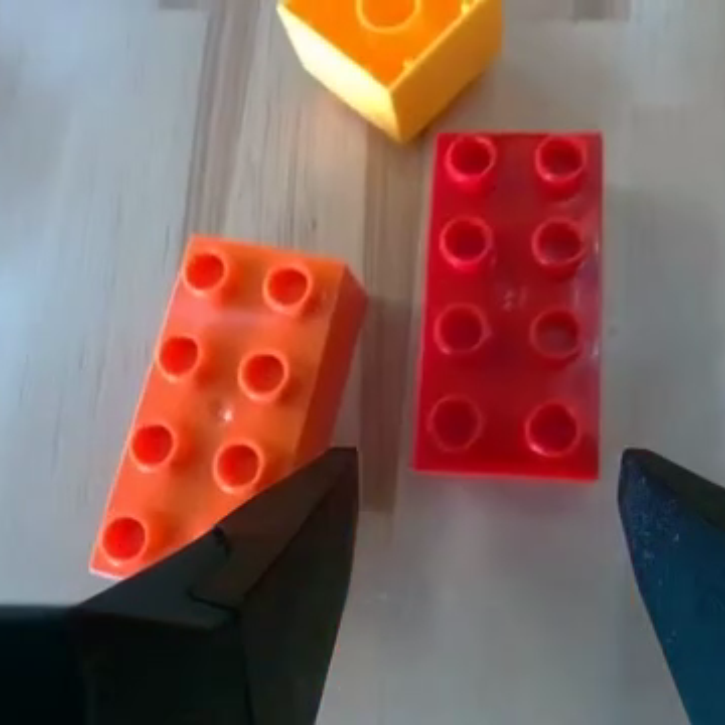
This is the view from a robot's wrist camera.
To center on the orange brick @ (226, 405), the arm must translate left.
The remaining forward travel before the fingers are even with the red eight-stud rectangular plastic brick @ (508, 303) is 1.3 centimetres.
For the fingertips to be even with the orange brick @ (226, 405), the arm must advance 0.9 centimetres.
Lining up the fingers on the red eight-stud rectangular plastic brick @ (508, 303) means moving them 0.1 centimetres right and 2.7 centimetres up.
